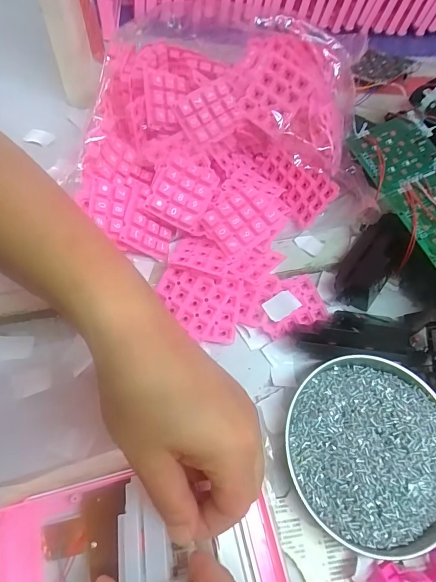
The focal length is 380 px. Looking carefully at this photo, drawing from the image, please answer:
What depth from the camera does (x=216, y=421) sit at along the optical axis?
0.18 m

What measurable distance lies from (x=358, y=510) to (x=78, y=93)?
490mm

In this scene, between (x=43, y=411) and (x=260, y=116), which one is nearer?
(x=43, y=411)

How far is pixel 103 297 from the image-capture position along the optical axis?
0.601ft

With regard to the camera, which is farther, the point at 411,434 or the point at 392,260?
the point at 392,260

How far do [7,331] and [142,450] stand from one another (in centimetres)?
20.3

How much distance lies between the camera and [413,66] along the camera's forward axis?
461 mm

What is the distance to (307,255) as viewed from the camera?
36.9 cm

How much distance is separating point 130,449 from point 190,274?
0.17m

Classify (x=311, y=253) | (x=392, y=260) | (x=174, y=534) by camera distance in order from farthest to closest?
1. (x=311, y=253)
2. (x=392, y=260)
3. (x=174, y=534)

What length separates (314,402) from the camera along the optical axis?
0.995ft

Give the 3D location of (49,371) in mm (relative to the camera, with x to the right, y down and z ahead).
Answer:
(-136, 65, 305)

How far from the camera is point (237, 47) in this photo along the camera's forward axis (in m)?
0.47

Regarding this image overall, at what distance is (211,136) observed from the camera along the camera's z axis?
1.146 ft

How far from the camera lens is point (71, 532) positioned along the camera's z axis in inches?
9.24

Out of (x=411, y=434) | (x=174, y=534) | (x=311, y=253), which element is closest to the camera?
(x=174, y=534)

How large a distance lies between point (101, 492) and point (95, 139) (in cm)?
25.9

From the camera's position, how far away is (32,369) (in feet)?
1.00

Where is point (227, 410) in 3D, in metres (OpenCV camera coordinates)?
(0.005, 0.058, 0.185)

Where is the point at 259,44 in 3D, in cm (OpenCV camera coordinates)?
(4.5, -26.2, 40.2)

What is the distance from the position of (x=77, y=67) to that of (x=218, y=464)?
1.434ft

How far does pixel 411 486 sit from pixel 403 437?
0.03m
